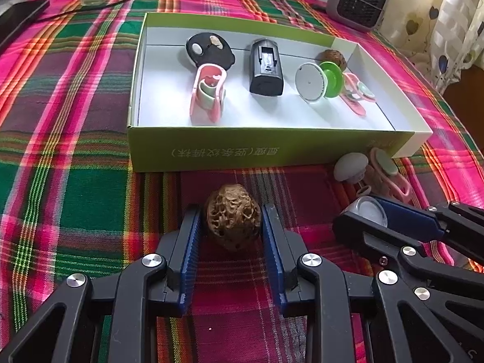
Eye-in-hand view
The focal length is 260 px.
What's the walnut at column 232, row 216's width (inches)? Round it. Roughly 1 in.
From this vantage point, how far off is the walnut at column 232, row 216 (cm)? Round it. Roughly 10 cm.
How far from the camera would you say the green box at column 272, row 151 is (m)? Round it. Roughly 0.14 m.
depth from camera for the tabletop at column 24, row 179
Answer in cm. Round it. Roughly 11 cm.
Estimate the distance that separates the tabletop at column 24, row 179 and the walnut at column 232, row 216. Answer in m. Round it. Roughly 0.12 m.
